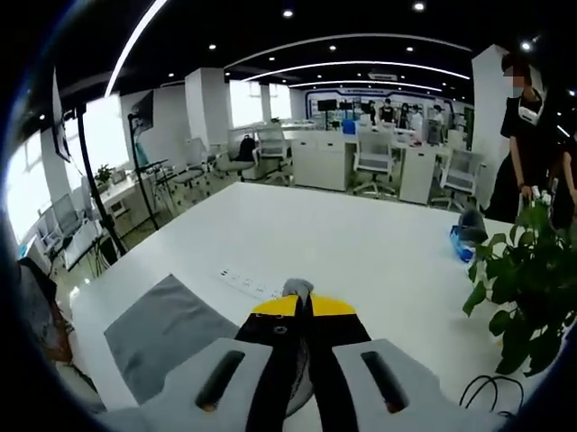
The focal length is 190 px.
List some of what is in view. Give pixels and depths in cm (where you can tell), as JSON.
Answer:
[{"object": "potted plant", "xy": [527, 288]}, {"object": "white worktop", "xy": [343, 243], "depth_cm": 57.7}, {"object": "white table", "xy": [361, 252], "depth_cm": 53.3}, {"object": "dark ceiling", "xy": [361, 27]}]

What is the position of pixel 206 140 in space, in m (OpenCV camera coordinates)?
(-2.063, -1.565, 3.706)

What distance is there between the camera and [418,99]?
460.9cm

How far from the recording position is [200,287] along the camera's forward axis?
44.0cm

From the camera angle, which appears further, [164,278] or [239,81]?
[239,81]

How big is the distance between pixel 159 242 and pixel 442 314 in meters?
0.962

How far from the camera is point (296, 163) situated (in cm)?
275.9

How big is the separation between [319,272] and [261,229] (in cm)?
28.7

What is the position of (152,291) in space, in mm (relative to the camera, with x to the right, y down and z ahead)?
(-432, 239, 406)

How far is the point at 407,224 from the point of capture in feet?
2.059

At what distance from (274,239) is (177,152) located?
15.455 feet

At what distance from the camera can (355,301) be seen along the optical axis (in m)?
0.391

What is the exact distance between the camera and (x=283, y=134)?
8.590 feet

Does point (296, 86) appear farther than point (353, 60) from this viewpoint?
Yes

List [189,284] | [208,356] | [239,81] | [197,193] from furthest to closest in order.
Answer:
[239,81] → [197,193] → [189,284] → [208,356]

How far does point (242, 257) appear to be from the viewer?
548 mm

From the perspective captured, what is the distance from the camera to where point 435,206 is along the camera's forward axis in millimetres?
2126

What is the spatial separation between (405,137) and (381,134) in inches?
25.11
